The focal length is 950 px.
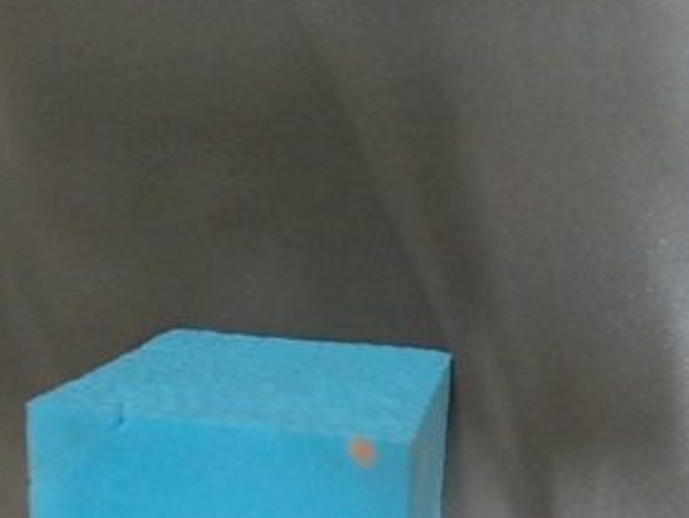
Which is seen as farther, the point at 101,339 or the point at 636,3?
the point at 101,339

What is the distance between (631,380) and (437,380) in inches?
1.62

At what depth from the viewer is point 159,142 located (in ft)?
0.62

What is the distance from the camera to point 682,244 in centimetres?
17.1

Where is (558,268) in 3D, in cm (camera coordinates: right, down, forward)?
(4.0, 0.2, 17.6)

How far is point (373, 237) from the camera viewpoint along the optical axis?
183mm

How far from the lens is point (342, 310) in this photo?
0.609ft

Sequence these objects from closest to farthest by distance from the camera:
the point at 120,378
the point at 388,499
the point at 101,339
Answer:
the point at 388,499
the point at 120,378
the point at 101,339

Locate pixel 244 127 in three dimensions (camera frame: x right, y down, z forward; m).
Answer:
(-0.019, -0.025, 0.185)

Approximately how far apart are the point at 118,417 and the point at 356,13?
3.48 inches

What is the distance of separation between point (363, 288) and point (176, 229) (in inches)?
1.56

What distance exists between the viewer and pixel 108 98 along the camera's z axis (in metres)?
0.19

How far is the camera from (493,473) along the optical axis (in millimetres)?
183

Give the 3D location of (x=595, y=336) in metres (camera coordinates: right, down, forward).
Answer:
(0.047, 0.015, 0.176)

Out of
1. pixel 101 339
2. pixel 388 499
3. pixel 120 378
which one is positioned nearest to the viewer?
pixel 388 499

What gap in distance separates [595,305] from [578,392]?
0.057 feet

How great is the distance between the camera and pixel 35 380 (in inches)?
7.91

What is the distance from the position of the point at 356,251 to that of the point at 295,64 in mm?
37

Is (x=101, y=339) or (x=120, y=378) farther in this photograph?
(x=101, y=339)

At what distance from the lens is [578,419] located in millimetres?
179

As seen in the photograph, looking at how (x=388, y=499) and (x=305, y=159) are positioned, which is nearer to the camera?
(x=388, y=499)

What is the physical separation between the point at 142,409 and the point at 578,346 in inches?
3.35

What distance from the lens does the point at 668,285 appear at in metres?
0.17
